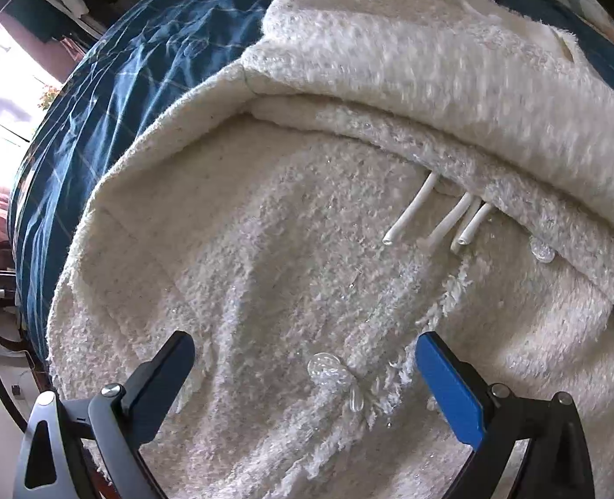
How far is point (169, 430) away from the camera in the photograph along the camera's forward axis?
13.0 centimetres

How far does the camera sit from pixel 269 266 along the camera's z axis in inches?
6.22

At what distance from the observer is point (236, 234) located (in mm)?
166

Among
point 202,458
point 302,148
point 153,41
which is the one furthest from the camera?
point 153,41

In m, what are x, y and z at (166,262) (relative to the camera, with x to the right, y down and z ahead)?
(-0.097, 0.009, 0.170)

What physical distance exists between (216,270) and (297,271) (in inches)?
1.98

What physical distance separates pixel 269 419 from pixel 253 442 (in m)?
0.018

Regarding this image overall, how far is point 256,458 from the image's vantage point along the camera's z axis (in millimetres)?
119

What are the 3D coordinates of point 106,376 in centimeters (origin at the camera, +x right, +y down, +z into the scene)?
(-14.9, 9.4, 14.3)

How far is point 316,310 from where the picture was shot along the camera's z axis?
14.8cm

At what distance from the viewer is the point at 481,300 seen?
0.423 feet

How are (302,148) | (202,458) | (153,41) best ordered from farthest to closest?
1. (153,41)
2. (302,148)
3. (202,458)

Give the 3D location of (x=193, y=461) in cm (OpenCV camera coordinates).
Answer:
(-7.1, 13.4, 11.9)

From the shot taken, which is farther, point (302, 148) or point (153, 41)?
point (153, 41)

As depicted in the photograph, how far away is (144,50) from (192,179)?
0.984ft

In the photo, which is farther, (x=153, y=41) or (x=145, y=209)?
(x=153, y=41)

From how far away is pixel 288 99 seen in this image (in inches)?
7.22

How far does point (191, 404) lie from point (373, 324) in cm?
12.1

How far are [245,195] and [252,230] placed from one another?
0.029m

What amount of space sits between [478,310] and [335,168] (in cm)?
12.4

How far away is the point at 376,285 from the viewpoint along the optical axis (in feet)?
0.472

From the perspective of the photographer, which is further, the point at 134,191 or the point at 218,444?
the point at 134,191

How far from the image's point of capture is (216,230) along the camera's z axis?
0.564ft
